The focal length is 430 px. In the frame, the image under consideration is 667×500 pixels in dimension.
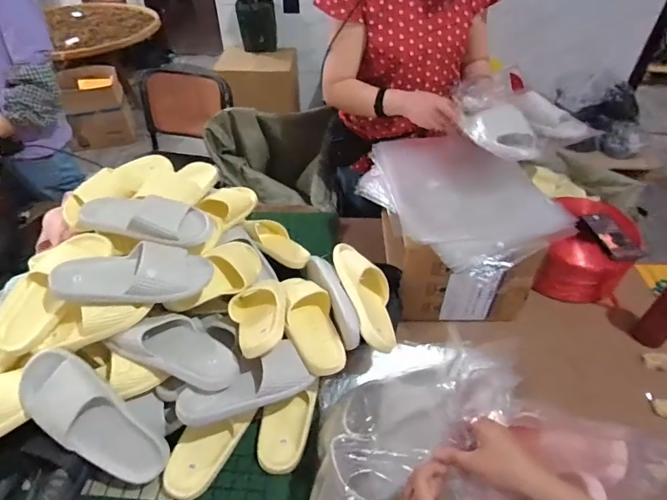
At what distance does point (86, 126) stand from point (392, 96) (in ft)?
6.710

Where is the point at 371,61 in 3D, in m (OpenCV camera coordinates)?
(0.093, -0.460, 1.045)

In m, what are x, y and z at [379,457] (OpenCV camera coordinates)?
(0.063, 0.282, 0.584)

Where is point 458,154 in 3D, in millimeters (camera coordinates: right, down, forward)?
(281, -215, 965)

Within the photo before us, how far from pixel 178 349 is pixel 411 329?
0.494 metres

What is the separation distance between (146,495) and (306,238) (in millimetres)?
659

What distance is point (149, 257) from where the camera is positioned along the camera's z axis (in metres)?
0.728

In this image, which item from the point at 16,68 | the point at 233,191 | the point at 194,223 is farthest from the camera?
the point at 16,68

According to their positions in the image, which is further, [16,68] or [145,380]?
[16,68]

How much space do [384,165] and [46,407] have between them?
0.782 metres

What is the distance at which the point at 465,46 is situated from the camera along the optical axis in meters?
1.038

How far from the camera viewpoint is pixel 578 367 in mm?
855

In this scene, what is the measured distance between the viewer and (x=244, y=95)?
2.272 m

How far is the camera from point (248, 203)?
38.99 inches

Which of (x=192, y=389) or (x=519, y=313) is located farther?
(x=519, y=313)

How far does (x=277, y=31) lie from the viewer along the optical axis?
226.3cm

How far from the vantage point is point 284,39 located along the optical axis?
7.553ft

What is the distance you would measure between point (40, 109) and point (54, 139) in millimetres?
102

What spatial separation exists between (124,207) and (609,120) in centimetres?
239.8

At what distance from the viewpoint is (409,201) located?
0.905 metres

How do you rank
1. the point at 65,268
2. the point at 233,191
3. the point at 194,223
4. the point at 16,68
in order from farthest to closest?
the point at 16,68, the point at 233,191, the point at 194,223, the point at 65,268

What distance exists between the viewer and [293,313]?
823 millimetres

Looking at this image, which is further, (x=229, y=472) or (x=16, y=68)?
(x=16, y=68)
